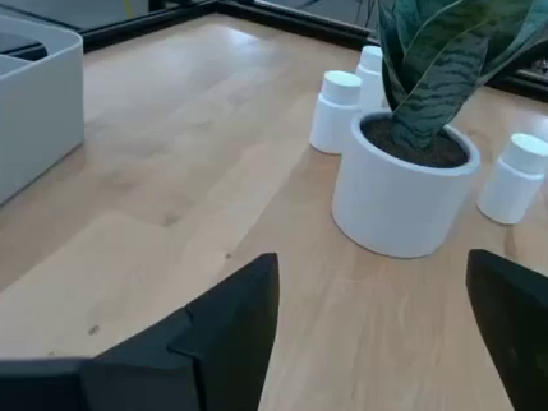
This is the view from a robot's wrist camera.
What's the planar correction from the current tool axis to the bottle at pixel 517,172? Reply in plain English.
Aligning the claw with the bottle at pixel 517,172 in the end effector's frame takes 13.8 cm to the right and 4.3 cm down.

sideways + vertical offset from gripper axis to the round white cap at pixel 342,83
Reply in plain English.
That's 0.2 cm to the left and 2.1 cm up.

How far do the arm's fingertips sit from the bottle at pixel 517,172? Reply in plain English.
The gap is 26.4 cm.

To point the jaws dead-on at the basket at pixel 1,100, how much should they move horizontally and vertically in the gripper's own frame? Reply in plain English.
About 20.3 cm to the left and 2.4 cm up.

